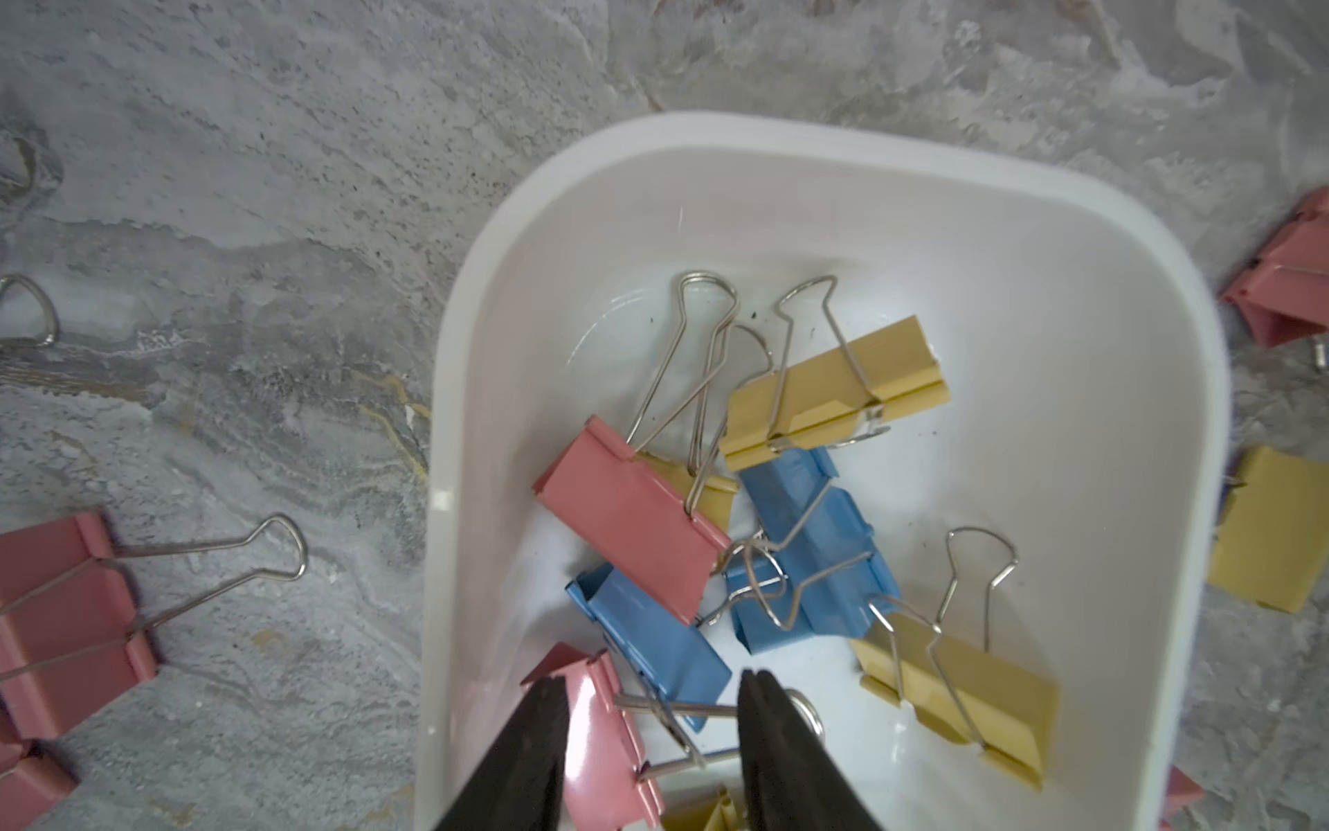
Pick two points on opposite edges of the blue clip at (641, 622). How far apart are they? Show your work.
Physical span ≈ 5.4 cm
Edges: (594, 569), (713, 703)
Span in the image = √((713 - 594)² + (703 - 569)²) = 179 px
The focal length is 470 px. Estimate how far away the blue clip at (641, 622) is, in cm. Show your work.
Distance from the camera = focal length × physical span / span in the image = 470 × 5.4 / 179 = 14.2 cm
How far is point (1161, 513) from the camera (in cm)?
10.2
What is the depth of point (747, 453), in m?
0.126
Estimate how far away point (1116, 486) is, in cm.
11.0
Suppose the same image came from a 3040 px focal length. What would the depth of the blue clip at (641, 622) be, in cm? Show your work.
Distance from the camera = focal length × physical span / span in the image = 3040 × 5.4 / 179 = 91.7 cm
